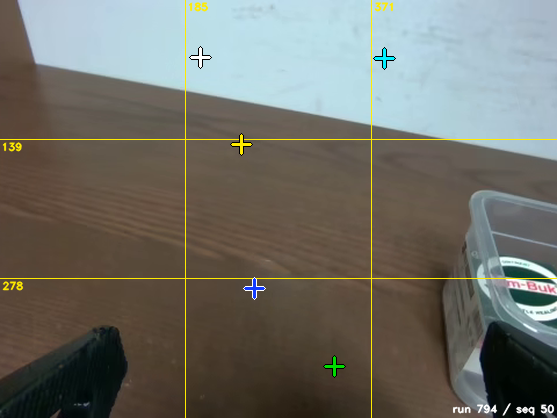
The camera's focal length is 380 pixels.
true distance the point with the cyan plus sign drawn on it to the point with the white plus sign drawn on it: 11.1 in
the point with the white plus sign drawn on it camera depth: 23.4 in
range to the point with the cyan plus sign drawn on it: 20.9 in
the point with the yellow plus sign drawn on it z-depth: 20.0 in
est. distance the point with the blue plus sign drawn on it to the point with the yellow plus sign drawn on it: 9.7 in
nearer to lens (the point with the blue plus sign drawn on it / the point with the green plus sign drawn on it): The point with the green plus sign drawn on it
